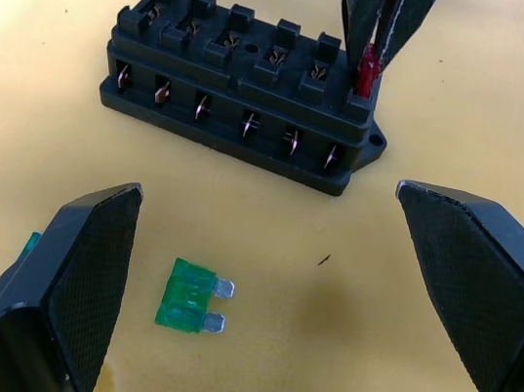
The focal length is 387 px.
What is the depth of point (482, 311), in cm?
6.9
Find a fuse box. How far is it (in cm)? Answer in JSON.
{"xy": [238, 104], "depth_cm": 13.0}
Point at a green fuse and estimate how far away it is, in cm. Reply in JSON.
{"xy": [189, 295], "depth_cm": 10.6}
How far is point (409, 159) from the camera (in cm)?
14.6
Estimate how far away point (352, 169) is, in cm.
13.0
